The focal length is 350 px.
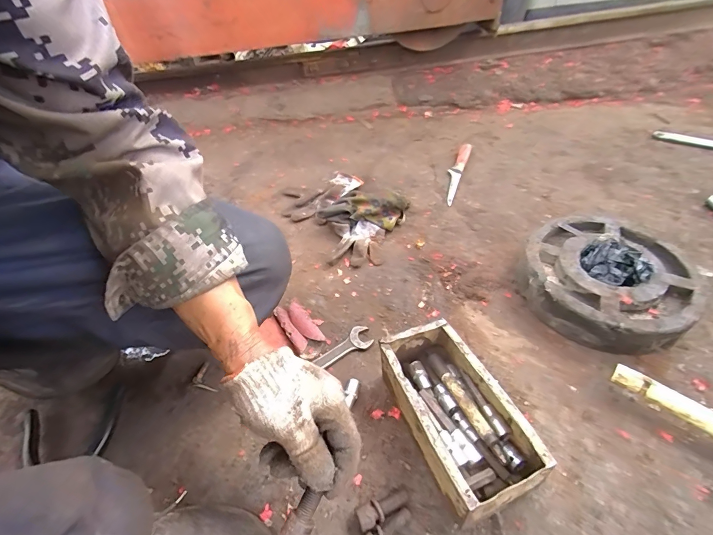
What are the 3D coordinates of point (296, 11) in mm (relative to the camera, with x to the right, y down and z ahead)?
(-157, -674, 928)

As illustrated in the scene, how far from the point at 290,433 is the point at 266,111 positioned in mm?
1035

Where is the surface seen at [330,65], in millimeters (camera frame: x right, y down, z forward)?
(-85, -661, 1154)

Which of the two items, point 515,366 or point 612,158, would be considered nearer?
point 515,366

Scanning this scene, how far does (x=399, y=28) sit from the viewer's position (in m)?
1.024

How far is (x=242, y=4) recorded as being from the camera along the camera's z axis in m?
0.900

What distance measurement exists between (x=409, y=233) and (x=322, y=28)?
656mm

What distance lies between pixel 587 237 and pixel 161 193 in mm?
620

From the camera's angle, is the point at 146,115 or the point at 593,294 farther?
the point at 593,294

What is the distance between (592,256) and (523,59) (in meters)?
0.878

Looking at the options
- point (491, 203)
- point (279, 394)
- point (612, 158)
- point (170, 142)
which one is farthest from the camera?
point (612, 158)

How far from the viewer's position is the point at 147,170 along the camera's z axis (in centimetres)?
29.6

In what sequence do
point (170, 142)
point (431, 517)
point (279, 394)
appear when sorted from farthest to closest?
point (431, 517), point (170, 142), point (279, 394)

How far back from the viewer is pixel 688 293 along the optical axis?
0.507 metres

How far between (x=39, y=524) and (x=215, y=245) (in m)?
0.225

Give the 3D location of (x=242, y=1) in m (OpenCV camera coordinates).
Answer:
(-0.290, -0.677, 0.897)

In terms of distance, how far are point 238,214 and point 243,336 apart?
0.655 ft

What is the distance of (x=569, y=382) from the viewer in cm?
48.4

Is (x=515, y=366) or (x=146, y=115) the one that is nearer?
(x=146, y=115)

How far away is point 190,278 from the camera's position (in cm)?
31.3

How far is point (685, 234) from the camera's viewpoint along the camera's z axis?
2.139ft

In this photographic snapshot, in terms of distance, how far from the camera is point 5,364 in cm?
46.2

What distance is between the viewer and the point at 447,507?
0.397 m
